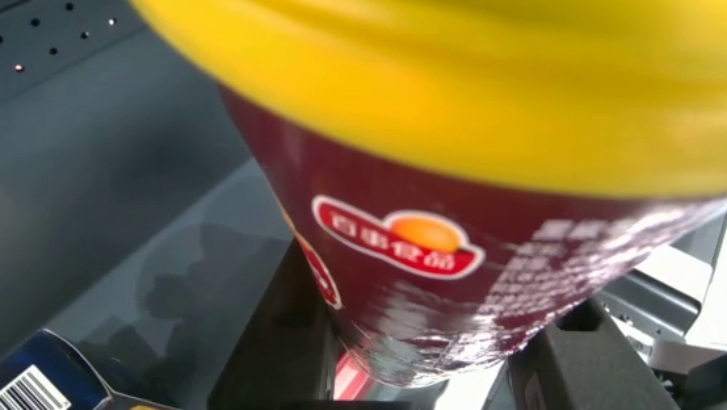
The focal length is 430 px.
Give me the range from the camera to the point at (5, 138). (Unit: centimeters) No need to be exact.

29 cm

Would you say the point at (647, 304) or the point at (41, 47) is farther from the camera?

the point at (647, 304)

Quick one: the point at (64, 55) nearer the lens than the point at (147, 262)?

no

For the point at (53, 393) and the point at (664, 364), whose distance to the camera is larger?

the point at (664, 364)

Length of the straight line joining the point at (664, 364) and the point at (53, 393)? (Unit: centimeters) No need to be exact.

46 cm

